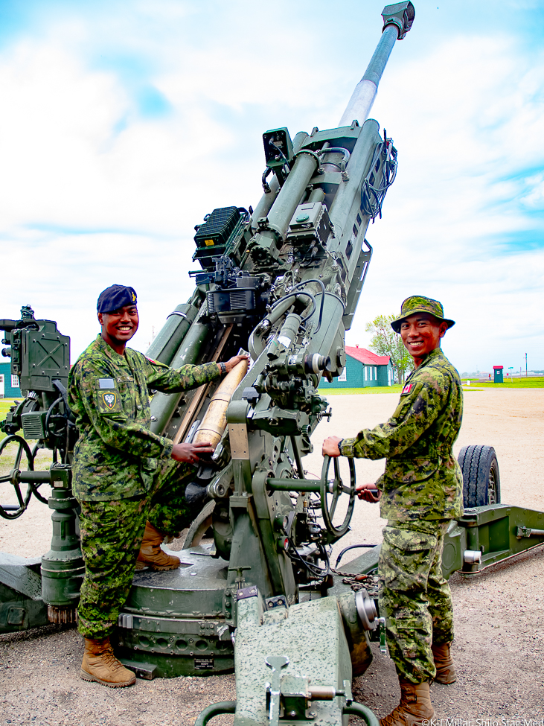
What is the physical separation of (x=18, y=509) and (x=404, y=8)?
7841 millimetres

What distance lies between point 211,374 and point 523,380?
58237 millimetres

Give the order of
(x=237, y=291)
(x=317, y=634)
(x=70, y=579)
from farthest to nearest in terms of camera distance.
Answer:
(x=237, y=291)
(x=70, y=579)
(x=317, y=634)

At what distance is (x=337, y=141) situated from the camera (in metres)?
5.56

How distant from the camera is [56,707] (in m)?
2.92

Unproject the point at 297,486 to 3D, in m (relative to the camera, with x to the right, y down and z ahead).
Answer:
(0.13, 0.66, 3.08)

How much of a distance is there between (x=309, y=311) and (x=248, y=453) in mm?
1083

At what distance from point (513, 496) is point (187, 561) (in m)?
4.86

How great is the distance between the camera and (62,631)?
390 cm

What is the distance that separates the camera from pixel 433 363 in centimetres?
291

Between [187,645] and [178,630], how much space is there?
0.10 m

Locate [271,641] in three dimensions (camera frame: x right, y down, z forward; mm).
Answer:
(-3, 963, 2004)

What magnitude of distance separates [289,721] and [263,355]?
207cm

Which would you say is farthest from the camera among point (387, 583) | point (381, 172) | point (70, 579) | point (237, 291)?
point (381, 172)

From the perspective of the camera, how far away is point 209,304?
438 cm

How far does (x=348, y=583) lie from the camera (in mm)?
3668

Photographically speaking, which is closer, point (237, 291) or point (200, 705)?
point (200, 705)

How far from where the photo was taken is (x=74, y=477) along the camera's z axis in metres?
3.15

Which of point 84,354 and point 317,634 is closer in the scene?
point 317,634

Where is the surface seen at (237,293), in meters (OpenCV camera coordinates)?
(-0.25, -0.51, 4.28)

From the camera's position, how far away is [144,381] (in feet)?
11.5

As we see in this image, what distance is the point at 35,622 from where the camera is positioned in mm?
3619

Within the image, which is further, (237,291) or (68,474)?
(237,291)
